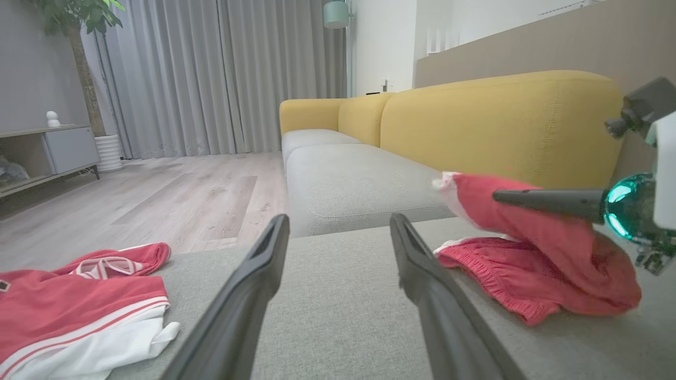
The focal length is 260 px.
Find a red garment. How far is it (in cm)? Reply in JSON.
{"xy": [564, 268], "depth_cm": 23.3}
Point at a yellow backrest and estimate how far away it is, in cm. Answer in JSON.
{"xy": [513, 125], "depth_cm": 71.9}
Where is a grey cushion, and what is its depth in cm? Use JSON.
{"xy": [353, 182], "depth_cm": 78.7}
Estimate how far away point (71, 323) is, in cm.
22.5
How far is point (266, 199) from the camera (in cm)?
174.7
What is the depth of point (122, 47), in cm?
283.7
